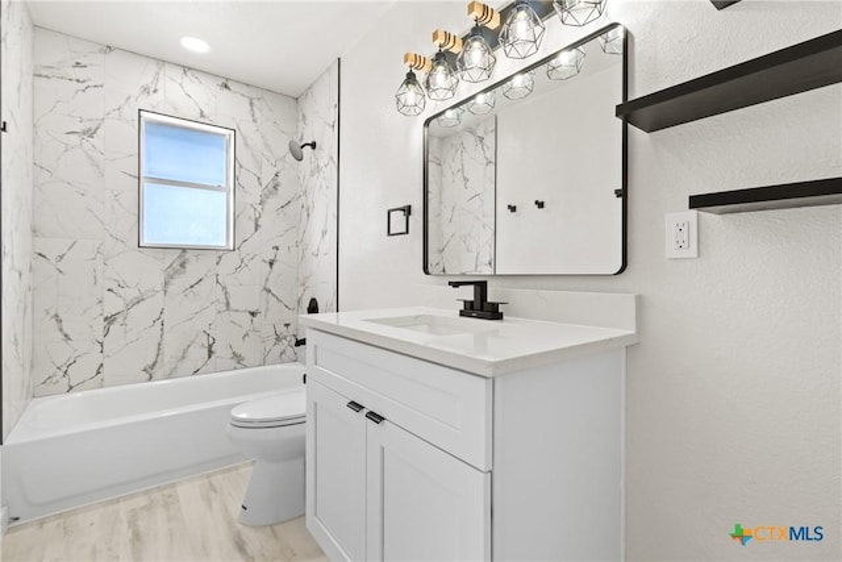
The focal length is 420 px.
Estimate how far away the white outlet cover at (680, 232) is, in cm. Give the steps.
Opposite edges: (682, 211), (681, 259)
Physical size ≈ 12.8 cm
Apparent size = √((682 − 681)² + (259 − 211)²) = 48 px
Depth = focal length × physical size / apparent size = 420 × 12.8 / 48 = 112.0 cm
